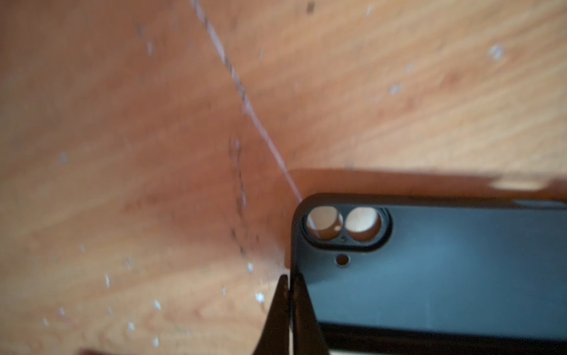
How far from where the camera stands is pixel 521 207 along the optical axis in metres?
0.081

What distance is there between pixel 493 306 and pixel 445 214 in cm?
5.2

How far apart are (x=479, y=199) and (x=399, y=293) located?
53mm

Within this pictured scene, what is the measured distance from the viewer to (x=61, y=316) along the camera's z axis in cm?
13.0

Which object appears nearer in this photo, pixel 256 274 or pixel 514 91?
pixel 514 91

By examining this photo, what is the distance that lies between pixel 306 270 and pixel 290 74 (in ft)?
0.280

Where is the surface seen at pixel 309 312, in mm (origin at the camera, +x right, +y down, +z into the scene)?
(7, 46, 69)

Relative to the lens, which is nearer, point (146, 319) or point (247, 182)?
point (247, 182)

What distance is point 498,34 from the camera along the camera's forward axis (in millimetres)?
73

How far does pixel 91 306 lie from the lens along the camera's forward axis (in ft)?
0.411

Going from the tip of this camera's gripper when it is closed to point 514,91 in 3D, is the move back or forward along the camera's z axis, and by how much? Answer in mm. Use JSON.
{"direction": "back", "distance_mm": 18}

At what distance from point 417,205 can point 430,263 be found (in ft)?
0.098

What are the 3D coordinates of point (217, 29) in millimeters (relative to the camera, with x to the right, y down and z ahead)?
(-30, -55, 82)

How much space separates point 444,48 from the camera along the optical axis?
0.247 ft

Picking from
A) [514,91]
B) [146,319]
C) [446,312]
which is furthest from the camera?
[146,319]

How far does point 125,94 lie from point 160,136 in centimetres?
2.3

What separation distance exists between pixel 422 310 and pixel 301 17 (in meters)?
0.137

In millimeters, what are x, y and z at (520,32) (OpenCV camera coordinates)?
(84, -47, 72)

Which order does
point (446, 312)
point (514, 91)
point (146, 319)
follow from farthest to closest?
point (146, 319) → point (446, 312) → point (514, 91)

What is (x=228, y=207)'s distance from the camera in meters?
0.100

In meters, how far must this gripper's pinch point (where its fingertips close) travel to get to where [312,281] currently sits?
0.014

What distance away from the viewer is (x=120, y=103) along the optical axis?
9.4cm

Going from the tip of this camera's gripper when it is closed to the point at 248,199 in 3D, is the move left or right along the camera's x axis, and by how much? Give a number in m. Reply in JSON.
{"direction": "left", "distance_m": 0.019}

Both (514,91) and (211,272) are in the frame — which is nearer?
(514,91)

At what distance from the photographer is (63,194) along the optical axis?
0.109 m

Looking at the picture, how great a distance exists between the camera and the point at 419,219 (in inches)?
3.47

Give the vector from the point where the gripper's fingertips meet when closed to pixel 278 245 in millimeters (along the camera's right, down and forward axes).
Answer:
(-4, -16, 7)
